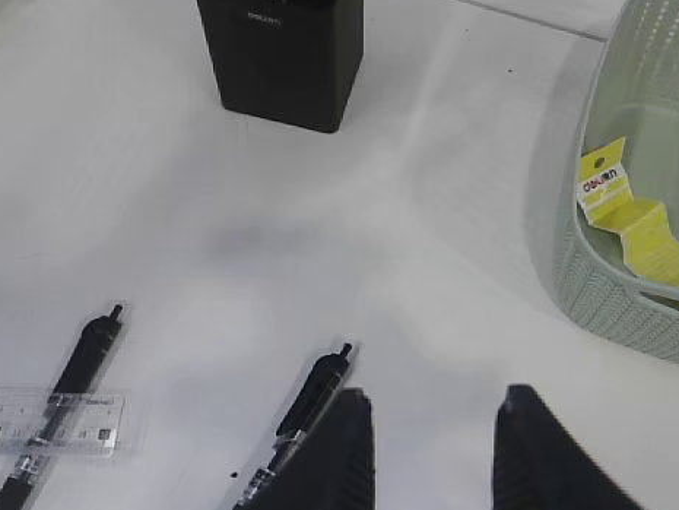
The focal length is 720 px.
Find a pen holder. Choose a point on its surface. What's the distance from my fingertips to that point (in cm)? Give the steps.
Where the fingertips would meet: at (430, 409), depth: about 12.1 cm
Pen holder: at (284, 59), depth: about 39.6 cm
Forward = object depth - fingertip depth = 39.6 - 12.1 = 27.5 cm
Right of the fingertips: about -8.3 cm
Down from the fingertips: about -13.5 cm
Total distance = sqrt(forward^2 + right^2 + down^2) = sqrt(27.5^2 + (-8.3)^2 + (-13.5)^2) = 31.7 cm
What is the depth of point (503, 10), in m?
0.514
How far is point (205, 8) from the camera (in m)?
0.376
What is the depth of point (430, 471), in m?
0.359
